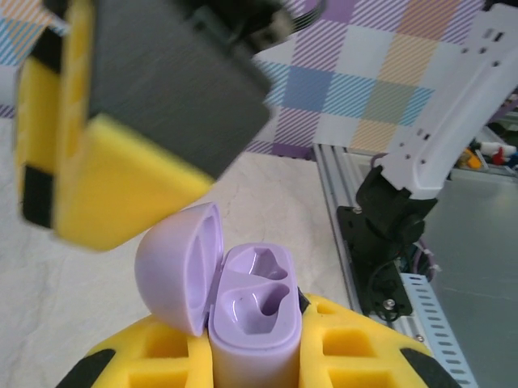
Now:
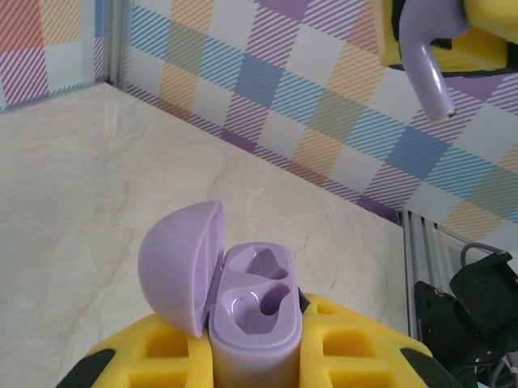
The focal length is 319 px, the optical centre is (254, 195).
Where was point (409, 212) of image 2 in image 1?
[319, 144]
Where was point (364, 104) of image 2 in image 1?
hidden
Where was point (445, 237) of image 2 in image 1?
[355, 157]
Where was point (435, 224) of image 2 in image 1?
[344, 148]
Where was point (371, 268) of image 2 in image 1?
[295, 210]
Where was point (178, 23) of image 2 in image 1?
[15, 20]
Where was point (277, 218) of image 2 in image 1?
hidden
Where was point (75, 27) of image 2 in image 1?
out of view
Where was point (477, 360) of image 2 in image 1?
[393, 256]
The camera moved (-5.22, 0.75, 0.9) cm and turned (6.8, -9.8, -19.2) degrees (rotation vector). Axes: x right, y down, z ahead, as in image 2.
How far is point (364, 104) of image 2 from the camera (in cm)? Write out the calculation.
Match in image 1: hidden, so can't triangulate
Depth by eye ≈ 61.4 cm
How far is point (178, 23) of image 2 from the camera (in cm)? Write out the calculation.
Match in image 1: (15, 20)
Lens distortion: small
Corrected for the turn = (15, 20) rotated by (-6.8, 9.8, 19.2) degrees = (154, 29)
Shift in x = 154 − 178 = -24 px
Pixels from centre = 154 − 254 = -100 px
Depth = (focal length × move right − pixels from centre × move ahead) / shift = (319 × (-5.22) − (-100) × 0.9) / (-24) = (-1665.18 − (-90)) / (-24) = -1575.18 / (-24) = 65.6 cm
